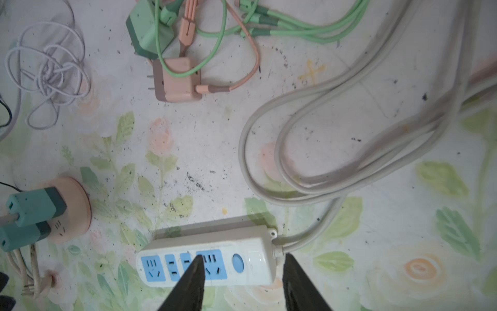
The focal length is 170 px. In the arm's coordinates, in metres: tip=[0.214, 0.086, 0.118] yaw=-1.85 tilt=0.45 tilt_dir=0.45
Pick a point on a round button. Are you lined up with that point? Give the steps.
Round button: at (239, 267)
Going straight down, the gripper lands at: (273, 199)
Gap right in the image: about -0.032 m
Gap up in the image: about -0.069 m
Image right, in the arm's axes = (cos(yaw), sin(yaw)) = (cos(-1.85), sin(-1.85)) = (-0.276, -0.961)
Image up, in the arm's axes = (-sin(yaw), cos(yaw)) = (0.961, -0.276)
Move = gap right * image right + gap up * image up = -0.032 * (-0.276, -0.961) + (-0.069) * (0.961, -0.276) = (-0.057, 0.050) m
New position = tip + move = (0.214, 0.086) + (-0.057, 0.050) = (0.157, 0.136) m
Distance to move = sqrt((-0.057)^2 + 0.050^2) = 0.076 m
Lined up (within 0.02 m)? 0.076 >= 0.02, so no
